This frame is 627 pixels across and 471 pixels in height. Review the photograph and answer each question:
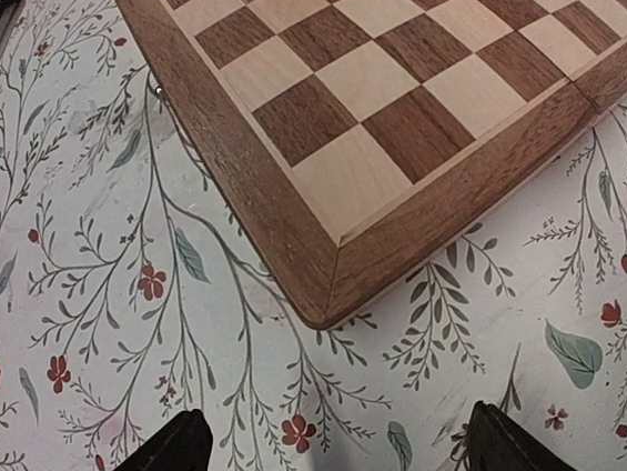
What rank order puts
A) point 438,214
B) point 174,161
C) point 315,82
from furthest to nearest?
point 174,161 > point 315,82 > point 438,214

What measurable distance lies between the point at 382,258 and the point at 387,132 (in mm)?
46

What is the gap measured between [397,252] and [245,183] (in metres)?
0.06

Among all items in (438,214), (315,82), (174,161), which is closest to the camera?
(438,214)

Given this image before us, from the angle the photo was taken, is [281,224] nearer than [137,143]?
Yes

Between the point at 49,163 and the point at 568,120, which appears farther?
the point at 49,163

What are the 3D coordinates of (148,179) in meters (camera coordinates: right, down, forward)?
(-0.080, -0.027, 0.170)

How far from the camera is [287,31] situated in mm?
150

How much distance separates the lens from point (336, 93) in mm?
138

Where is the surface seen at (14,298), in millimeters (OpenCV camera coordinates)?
(-169, 35, 166)

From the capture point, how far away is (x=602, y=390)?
11.4cm

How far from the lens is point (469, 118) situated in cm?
12.7

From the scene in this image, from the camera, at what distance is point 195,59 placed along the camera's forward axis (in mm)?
150

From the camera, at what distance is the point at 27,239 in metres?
0.17

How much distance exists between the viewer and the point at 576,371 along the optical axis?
0.12 meters

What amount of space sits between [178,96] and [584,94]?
0.17m

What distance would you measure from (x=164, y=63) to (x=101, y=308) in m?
0.12

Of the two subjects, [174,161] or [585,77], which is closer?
[585,77]

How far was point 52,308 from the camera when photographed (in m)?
0.16

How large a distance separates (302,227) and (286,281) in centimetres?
1.8

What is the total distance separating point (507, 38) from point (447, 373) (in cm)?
14.4

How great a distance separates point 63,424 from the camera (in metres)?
0.14

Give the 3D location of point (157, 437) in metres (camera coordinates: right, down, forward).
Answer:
(-0.038, 0.048, 0.077)
